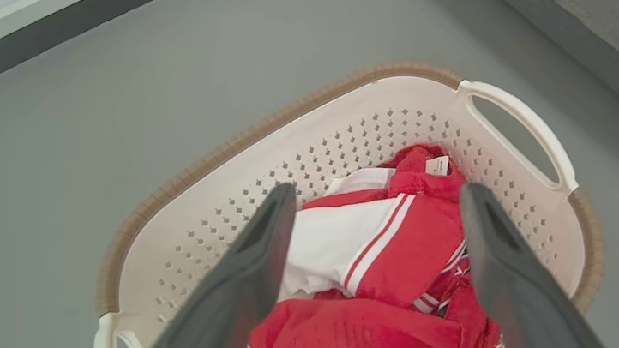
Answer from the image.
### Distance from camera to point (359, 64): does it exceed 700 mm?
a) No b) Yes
a

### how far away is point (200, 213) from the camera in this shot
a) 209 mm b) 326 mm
b

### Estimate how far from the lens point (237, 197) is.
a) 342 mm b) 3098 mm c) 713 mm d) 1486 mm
a

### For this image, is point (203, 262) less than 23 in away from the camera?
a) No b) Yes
b

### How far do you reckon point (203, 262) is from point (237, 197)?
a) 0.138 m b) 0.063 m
b

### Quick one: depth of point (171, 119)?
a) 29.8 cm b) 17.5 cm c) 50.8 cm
c

